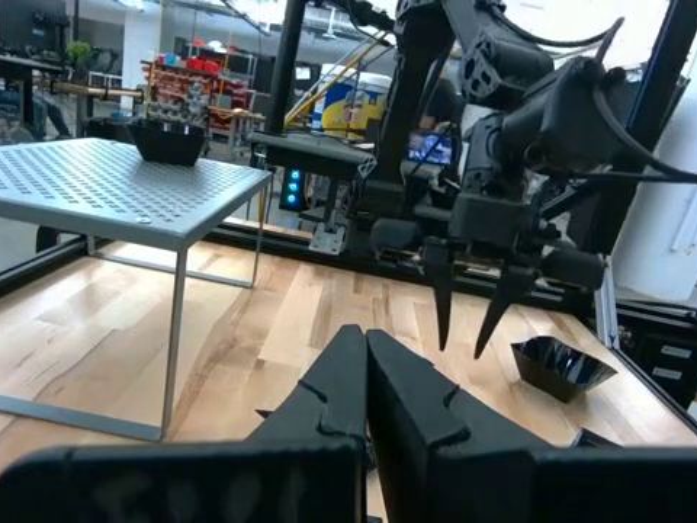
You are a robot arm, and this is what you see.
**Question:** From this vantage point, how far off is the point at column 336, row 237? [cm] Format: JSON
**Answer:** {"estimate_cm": 69.2}

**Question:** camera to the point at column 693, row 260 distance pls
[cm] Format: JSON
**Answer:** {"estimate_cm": 269.0}

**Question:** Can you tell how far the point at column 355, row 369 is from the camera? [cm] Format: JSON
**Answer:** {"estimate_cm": 8.2}

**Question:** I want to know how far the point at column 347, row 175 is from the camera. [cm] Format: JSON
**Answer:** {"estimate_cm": 85.7}

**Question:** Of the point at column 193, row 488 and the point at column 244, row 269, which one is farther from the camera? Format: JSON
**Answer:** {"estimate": "point at column 244, row 269"}

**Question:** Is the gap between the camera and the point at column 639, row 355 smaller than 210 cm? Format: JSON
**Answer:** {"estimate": true}

